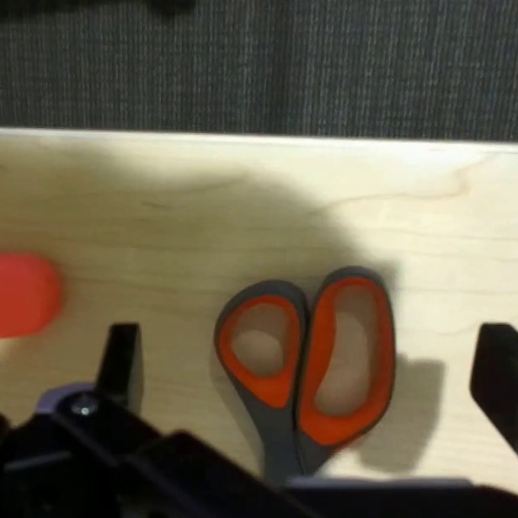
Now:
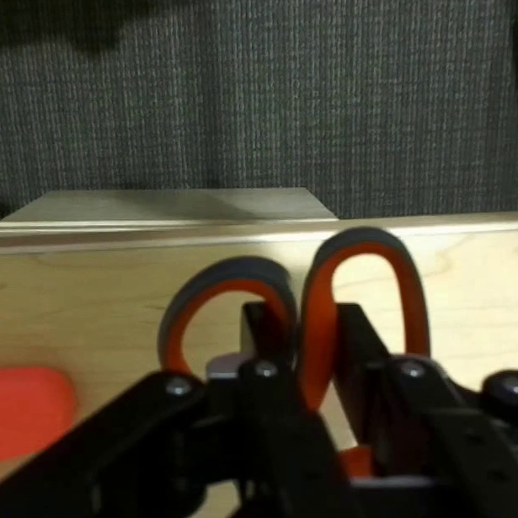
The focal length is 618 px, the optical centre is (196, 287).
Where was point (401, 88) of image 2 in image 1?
[483, 73]
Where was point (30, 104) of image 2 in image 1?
[101, 62]
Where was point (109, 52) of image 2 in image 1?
[184, 16]
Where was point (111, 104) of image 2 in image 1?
[180, 68]
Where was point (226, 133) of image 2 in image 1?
[292, 107]
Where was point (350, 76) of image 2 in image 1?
[430, 57]
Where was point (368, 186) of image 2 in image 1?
hidden
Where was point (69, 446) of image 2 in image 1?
on the gripper
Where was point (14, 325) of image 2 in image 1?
[9, 210]
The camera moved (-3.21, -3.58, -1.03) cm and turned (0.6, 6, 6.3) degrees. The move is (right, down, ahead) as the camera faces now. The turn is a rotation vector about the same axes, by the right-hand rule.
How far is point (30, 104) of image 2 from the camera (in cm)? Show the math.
Same point in image 1: (101, 62)
Lens distortion: small
Without the rotation = (101, 62) rotated by (-0.6, -6, -6.3) degrees = (9, 80)
Disparity in y = 80 - 104 = -24 px
Pixels from centre = 80 - 287 = -207 px
Depth = (focal length * move down - pixels from centre * move ahead) / disparity = (618 * (-3.58) - (-207) * (-1.03)) / (-24) = (-2212.44 - 213.21) / (-24) = -2425.65 / (-24) = 101.1 cm
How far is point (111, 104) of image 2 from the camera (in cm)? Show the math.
Same point in image 1: (180, 68)
Lens distortion: small
Without the rotation = (180, 68) rotated by (-0.6, -6, -6.3) degrees = (91, 80)
Disparity in y = 80 - 104 = -24 px
Pixels from centre = 80 - 287 = -207 px
Depth = (focal length * move down - pixels from centre * move ahead) / disparity = (618 * (-3.58) - (-207) * (-1.03)) / (-24) = (-2212.44 - 213.21) / (-24) = -2425.65 / (-24) = 101.1 cm
